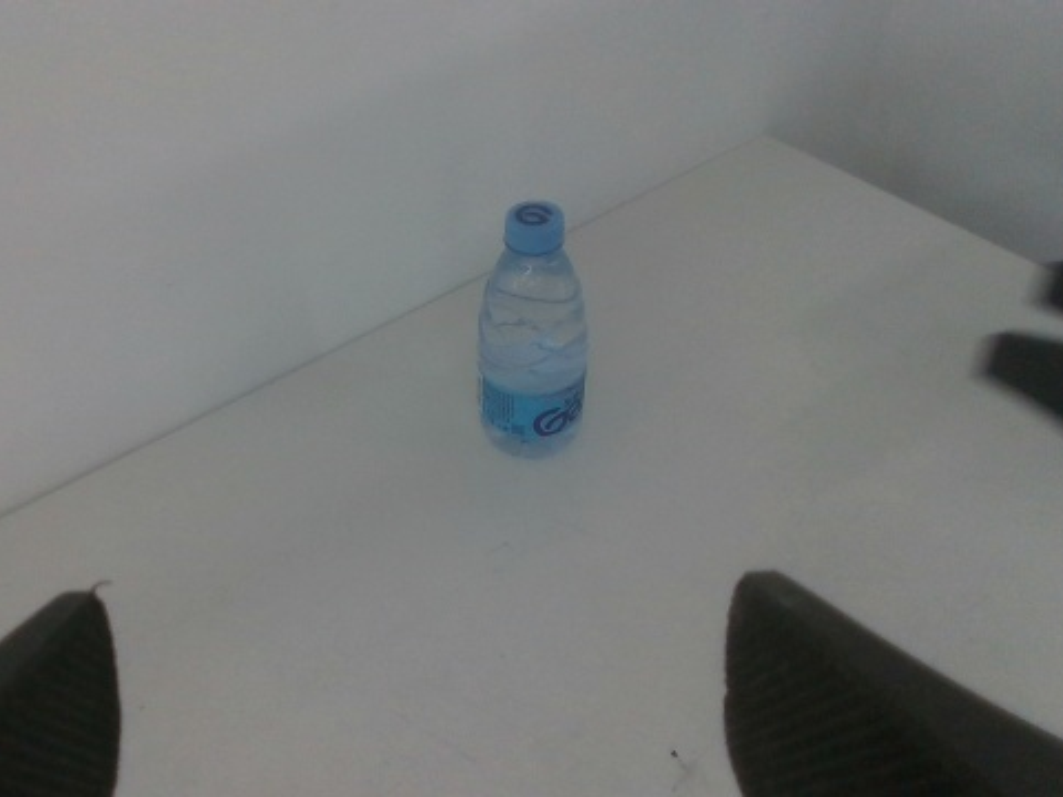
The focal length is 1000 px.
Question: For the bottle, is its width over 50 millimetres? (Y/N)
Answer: Y.

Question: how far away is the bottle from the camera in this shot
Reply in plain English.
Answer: 560 millimetres.

